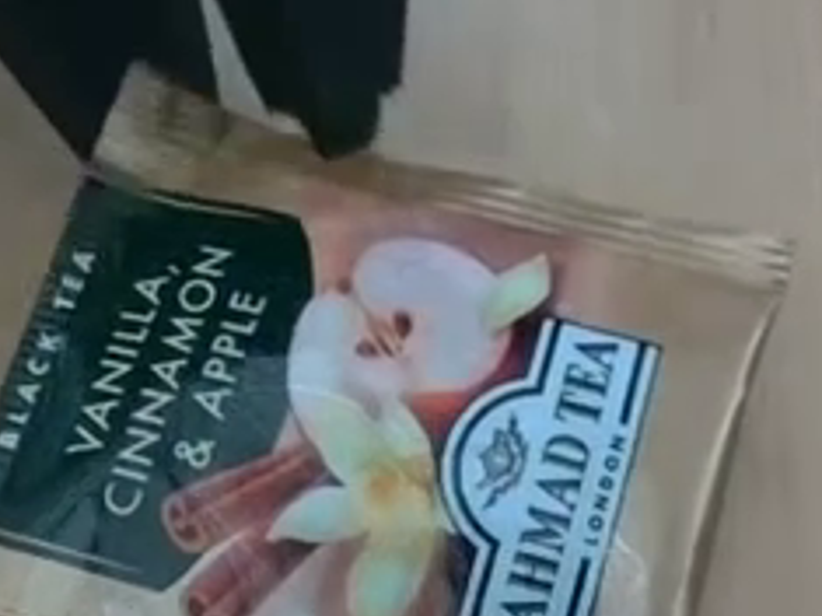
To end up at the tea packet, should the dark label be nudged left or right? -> right
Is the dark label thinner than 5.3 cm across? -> yes
